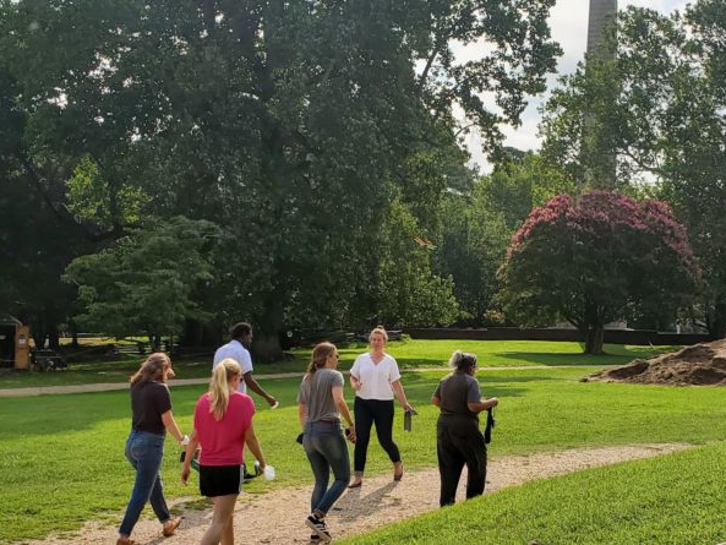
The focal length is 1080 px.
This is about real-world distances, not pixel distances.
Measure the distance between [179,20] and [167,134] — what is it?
3.85 m

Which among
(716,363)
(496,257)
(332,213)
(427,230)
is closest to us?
(716,363)

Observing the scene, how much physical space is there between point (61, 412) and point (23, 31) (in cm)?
1856

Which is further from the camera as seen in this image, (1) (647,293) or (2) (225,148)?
(1) (647,293)

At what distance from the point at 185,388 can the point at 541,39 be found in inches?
735

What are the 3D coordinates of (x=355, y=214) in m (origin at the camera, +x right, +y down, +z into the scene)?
(-0.23, -1.85, 34.57)

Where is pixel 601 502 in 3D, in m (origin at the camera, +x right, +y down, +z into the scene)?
(2.07, 2.00, 9.31)

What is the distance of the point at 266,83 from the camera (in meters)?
38.0

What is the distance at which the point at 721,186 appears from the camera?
5669 centimetres

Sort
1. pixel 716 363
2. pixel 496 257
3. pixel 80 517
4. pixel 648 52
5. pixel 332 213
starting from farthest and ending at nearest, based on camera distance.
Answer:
1. pixel 496 257
2. pixel 648 52
3. pixel 332 213
4. pixel 716 363
5. pixel 80 517

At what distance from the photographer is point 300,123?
34.4m

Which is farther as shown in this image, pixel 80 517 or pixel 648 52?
pixel 648 52

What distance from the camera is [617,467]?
38.4ft

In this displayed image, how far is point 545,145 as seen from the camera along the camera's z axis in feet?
198

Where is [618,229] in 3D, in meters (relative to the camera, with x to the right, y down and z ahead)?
(11.87, -1.99, 49.74)

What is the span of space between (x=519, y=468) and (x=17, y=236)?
32089 mm

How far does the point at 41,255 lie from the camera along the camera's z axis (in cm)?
4242

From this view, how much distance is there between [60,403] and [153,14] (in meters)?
15.9

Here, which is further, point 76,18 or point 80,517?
point 76,18

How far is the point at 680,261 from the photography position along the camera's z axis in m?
49.8

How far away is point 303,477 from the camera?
43.5 feet

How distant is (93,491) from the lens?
40.0ft

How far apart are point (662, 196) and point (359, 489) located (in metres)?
51.5
